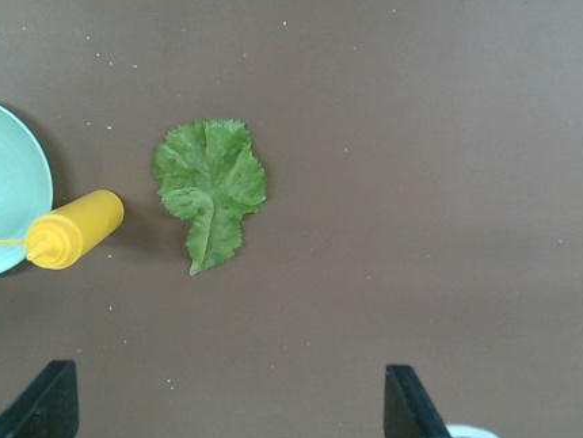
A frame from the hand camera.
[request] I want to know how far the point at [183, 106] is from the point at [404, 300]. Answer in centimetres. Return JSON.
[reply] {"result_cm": 32.3}
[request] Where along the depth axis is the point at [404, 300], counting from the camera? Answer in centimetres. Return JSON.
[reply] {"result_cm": 59.8}
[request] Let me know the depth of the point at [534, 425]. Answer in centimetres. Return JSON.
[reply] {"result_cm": 63.3}
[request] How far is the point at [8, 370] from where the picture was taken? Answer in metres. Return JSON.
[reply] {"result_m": 0.605}
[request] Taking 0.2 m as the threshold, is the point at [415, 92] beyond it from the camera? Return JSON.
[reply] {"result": true}
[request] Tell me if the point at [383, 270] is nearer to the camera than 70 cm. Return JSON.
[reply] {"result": true}
